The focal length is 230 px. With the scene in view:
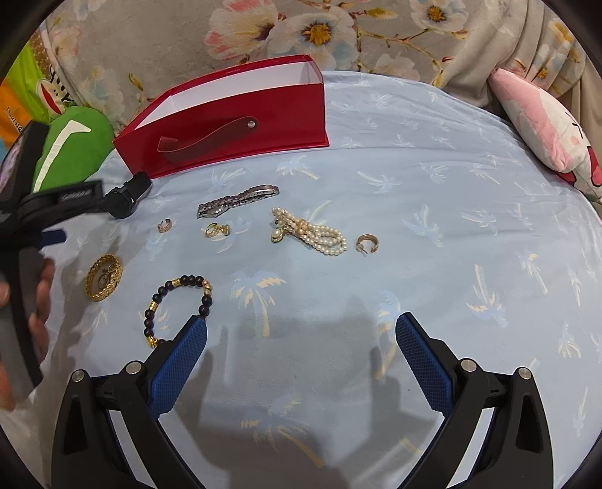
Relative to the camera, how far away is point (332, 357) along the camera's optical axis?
5.21 inches

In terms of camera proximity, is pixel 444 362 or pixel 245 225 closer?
pixel 444 362

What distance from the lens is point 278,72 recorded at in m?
0.379

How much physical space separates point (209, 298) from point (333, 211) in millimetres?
131

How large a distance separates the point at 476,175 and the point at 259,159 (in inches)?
11.77

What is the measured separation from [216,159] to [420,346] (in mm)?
324

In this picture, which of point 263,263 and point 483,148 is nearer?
point 263,263

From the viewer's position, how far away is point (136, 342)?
143 millimetres

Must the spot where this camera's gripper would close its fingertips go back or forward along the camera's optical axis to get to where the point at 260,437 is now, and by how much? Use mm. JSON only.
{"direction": "back", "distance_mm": 27}

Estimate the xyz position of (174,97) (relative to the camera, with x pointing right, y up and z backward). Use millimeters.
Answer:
(-294, 355, -387)

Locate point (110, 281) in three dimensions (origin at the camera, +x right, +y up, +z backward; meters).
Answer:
(-0.198, -0.029, -0.179)

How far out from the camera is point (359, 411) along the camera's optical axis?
0.109 m

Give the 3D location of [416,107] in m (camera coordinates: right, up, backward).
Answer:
(0.239, 0.305, -0.376)

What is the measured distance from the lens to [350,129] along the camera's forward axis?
0.330 m

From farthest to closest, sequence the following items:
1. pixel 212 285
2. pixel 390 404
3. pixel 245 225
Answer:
pixel 245 225 > pixel 212 285 > pixel 390 404

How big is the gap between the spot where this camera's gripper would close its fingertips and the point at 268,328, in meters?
0.034

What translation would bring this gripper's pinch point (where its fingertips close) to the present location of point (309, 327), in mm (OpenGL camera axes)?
(4, -12, -17)

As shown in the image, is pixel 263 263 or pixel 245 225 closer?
pixel 263 263

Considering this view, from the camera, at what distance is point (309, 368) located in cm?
12.9

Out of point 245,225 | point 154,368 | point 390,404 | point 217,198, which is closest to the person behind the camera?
point 154,368

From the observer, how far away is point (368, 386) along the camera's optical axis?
0.119 m

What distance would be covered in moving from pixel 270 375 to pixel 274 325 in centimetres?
3.4

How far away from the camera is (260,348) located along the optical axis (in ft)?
0.458

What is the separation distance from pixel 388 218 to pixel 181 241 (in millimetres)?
198

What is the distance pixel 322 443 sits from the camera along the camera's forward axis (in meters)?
0.099

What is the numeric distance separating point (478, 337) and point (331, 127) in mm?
347

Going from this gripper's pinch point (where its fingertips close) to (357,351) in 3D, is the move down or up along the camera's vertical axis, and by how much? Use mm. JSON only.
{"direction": "down", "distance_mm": 24}
